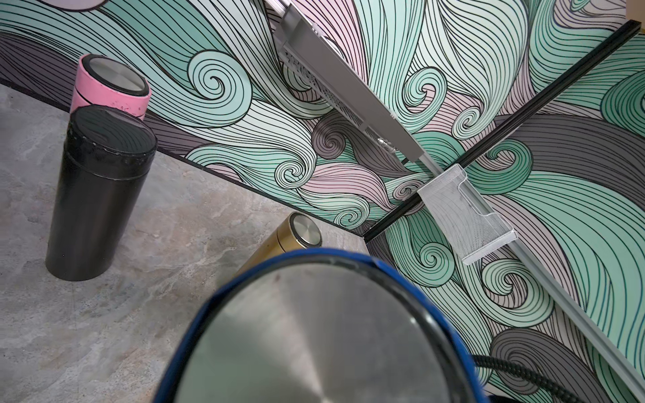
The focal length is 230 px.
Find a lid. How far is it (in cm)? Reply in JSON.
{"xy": [111, 143], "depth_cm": 19.9}
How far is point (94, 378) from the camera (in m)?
0.262
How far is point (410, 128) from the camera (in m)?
0.686
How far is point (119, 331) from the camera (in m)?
0.301
